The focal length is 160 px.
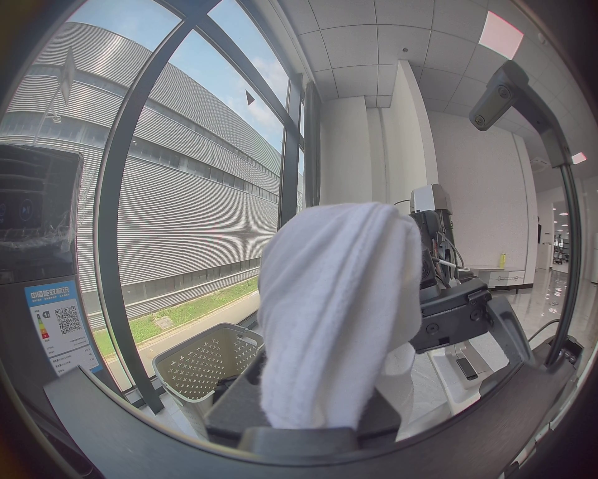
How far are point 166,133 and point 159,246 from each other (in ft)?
1.768

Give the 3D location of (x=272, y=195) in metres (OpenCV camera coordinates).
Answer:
(-0.233, -0.394, 1.393)

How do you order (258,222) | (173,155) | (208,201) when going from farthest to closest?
(258,222) > (208,201) > (173,155)

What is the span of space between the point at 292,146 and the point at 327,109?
3.757 feet

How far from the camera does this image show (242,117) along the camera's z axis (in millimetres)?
913

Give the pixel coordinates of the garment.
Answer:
[335, 300]

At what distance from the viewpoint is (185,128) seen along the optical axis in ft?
1.997

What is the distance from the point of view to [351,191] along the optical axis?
1.911 meters

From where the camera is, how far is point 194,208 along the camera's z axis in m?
0.777

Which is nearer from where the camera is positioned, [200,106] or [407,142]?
[200,106]

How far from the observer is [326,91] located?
176.4 centimetres

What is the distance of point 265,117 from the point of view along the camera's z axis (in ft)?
3.659

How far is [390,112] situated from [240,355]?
10.199 ft

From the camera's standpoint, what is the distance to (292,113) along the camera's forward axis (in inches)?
57.20

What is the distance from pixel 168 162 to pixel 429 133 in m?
1.981

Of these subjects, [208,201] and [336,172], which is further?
[336,172]

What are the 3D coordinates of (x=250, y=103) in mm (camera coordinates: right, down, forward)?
(-355, -999, 939)

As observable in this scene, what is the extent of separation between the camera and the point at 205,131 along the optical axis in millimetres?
711
